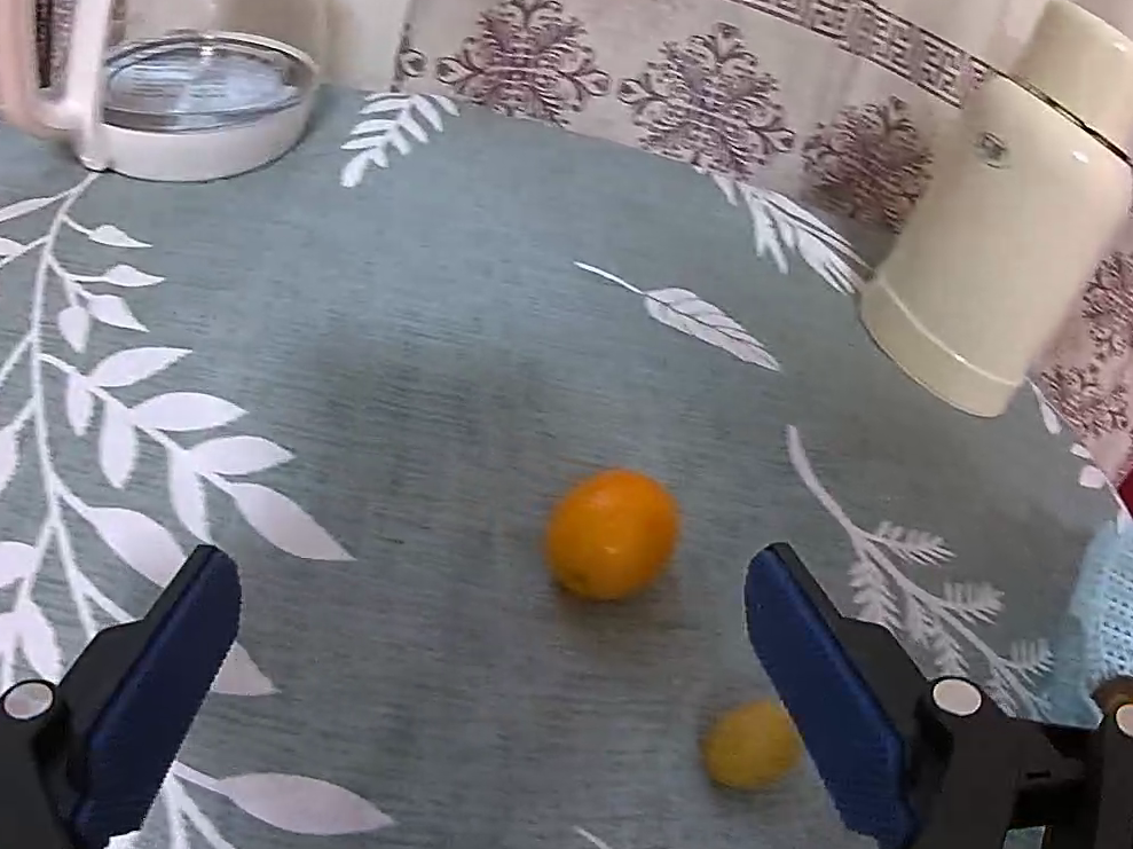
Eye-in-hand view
1. How much jaw opening does the orange @ x=611, y=536 require? [cm] No need to be exact. Leave out the unit.
4
2. I need to know which of the orange @ x=611, y=536 and the small yellow fruit @ x=752, y=744 is farther from the camera.
orange
3. Can you estimate how far the orange @ x=611, y=536 is from the small yellow fruit @ x=752, y=744? [cm] No need to be exact. Leave out the unit.
7
